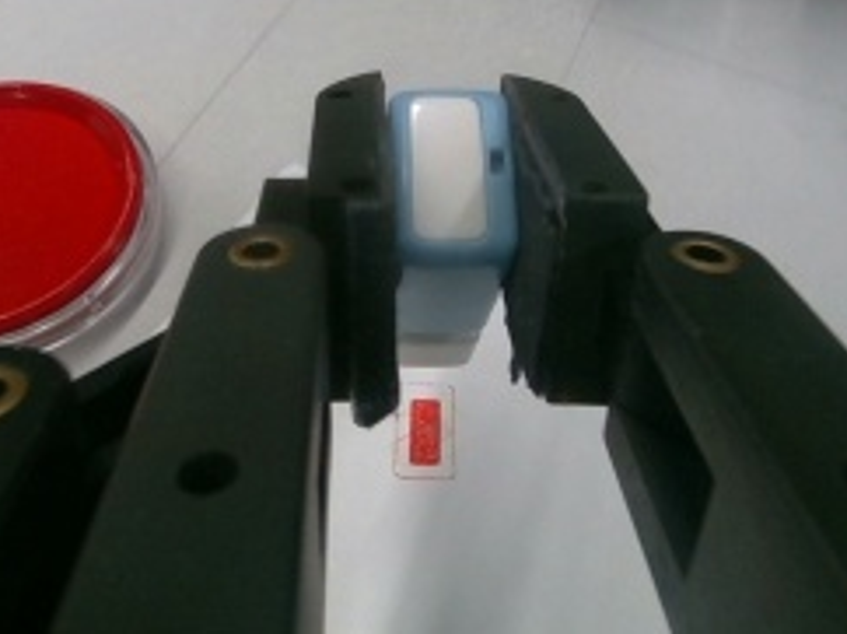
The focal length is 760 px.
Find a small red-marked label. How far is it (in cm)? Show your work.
Pixel: (428, 411)
Edges: (425, 387), (425, 478)
Span in pixels = 478 - 387 = 91 px
Actual span ≈ 2.0 cm
Distance = focal length · actual span / span in pixels = 760 · 2.0 / 91 = 16.7 cm
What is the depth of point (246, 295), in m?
0.072
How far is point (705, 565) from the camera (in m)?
0.064
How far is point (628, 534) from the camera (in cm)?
16.1
